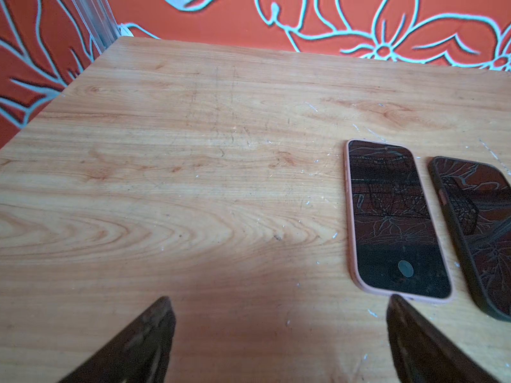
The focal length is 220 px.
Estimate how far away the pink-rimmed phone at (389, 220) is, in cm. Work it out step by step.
Actual size ≈ 7.5 cm
Opposite edges: (347, 223), (430, 219)
Size in pixels = √((430 − 347)² + (223 − 219)²) = 83 px
Distance from the camera = focal length × actual size / size in pixels = 220 × 7.5 / 83 = 19.9 cm
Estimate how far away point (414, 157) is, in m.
0.232
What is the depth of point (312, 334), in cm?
14.5
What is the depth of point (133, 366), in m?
0.073
